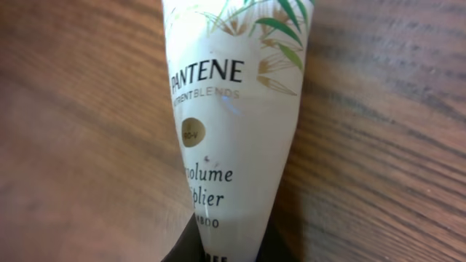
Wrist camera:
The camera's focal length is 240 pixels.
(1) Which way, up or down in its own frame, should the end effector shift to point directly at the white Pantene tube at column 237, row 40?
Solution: Up.
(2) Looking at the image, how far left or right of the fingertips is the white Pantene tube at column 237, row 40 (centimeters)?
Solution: 0.2 centimetres right.
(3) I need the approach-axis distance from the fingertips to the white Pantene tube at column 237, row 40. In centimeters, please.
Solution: 1.1 centimetres.
